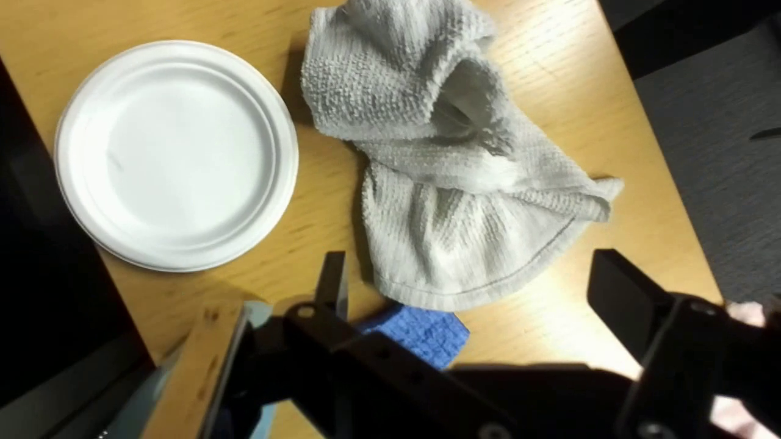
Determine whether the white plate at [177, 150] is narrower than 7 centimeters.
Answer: No.
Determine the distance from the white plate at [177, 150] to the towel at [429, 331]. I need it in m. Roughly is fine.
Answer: 0.24 meters.
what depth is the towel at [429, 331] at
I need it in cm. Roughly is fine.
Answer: 37 centimeters.
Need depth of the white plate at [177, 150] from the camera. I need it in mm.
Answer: 342 millimeters.
